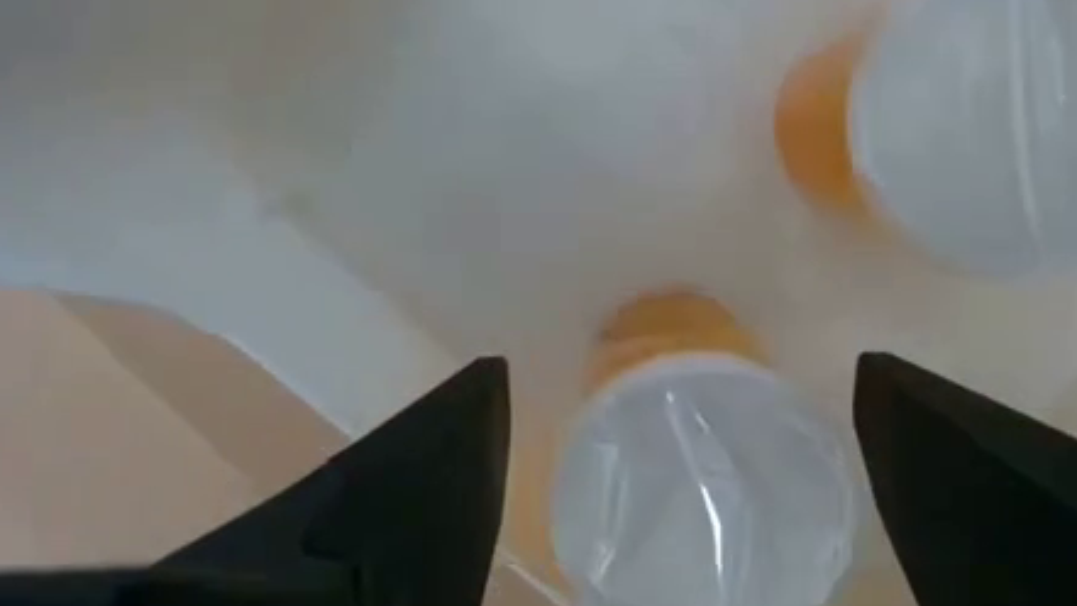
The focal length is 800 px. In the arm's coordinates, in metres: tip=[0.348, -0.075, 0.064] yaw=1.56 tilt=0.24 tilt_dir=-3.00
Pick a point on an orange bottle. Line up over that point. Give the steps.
Orange bottle: at (697, 482)
Where the gripper would land: (692, 394)
Gap right in the image ≈ 0.001 m
Gap up in the image ≈ -0.013 m
Image right, in the arm's axes = (cos(yaw), sin(yaw)) = (cos(1.56), sin(1.56)) = (0.011, 1.000)
Image up, in the arm's axes = (-sin(yaw), cos(yaw)) = (-1.000, 0.011)
Move = gap right · image right + gap up · image up = 0.001 · (0.011, 1.000) + (-0.013) · (-1.000, 0.011) = (0.013, 0.001) m
Target = tip + move = (0.348, -0.075) + (0.013, 0.001) = (0.361, -0.074) m
Length of the move = √(0.013² + 0.001²) = 0.013 m
Lined up already (within 0.02 m)? 0.013 < 0.02, so yes
